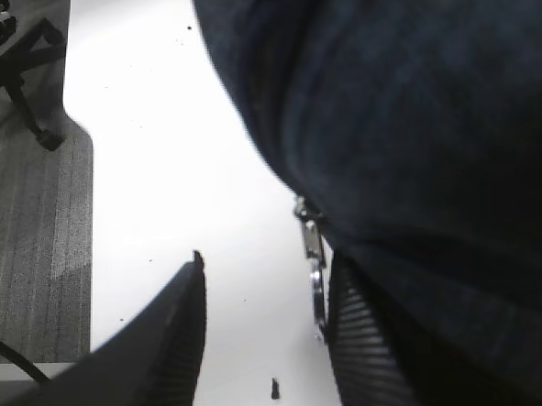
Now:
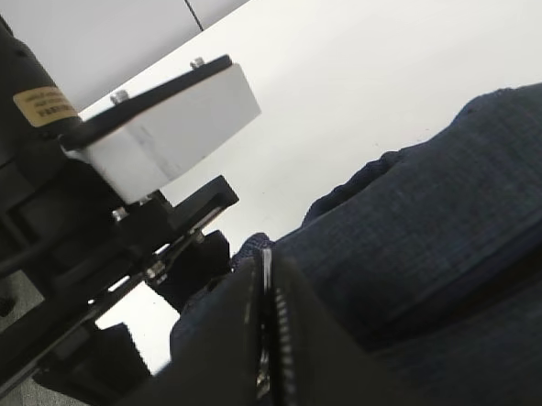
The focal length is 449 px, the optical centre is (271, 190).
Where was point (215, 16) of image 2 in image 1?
out of view
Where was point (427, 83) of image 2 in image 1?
out of view
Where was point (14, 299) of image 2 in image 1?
[62, 136]
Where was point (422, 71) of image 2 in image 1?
out of view
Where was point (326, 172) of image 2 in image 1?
out of view
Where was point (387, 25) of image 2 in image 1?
out of view
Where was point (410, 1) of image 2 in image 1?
out of view
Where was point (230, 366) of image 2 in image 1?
on the gripper
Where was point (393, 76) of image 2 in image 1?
out of view
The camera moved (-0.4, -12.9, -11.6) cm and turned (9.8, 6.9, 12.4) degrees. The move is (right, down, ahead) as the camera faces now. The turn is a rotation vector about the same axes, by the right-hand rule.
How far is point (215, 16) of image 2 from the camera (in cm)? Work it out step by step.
In image 1: out of view, so can't triangulate
Estimated depth ≈ 70.8 cm
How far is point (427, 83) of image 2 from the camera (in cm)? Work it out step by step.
In image 1: out of view, so can't triangulate
Estimated depth ≈ 46.8 cm
